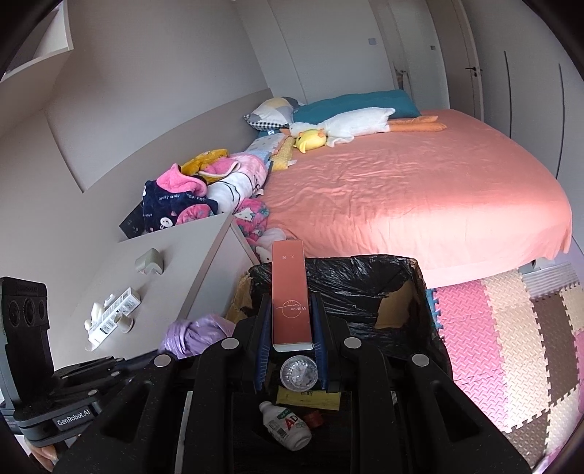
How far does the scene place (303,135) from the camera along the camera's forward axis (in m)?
1.342

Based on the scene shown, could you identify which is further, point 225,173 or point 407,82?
point 407,82

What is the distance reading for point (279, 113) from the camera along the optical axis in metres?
1.618

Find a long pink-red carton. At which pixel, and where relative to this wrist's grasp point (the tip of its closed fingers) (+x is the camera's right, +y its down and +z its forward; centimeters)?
(290,284), offset (-0.2, -1.5, -1.0)

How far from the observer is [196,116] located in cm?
104.0

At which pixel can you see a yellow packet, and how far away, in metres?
(308, 399), 0.375 metres

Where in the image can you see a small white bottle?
(287, 430)

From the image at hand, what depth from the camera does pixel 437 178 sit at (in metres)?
0.768

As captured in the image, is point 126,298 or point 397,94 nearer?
point 126,298

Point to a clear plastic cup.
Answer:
(298,374)

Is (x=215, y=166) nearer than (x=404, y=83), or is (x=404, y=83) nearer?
(x=215, y=166)

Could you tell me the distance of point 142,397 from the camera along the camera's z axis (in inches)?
1.90

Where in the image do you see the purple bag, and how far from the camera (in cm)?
(197, 335), 12.2 cm

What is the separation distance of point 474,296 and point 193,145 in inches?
63.34

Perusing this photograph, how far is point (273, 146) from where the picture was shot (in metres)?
1.367

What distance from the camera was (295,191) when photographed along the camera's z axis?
100.1cm

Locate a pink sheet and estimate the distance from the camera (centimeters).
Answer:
[402, 190], 79.5 centimeters

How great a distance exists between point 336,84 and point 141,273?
112.90 inches

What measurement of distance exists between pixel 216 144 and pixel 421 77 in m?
3.691

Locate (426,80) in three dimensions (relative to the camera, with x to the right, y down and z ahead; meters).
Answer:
(2.262, -2.802, 2.489)

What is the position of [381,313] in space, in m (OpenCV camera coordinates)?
(0.185, 0.142, 0.428)

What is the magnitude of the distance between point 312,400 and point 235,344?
40.7 centimetres

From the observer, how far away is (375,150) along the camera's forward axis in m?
1.115
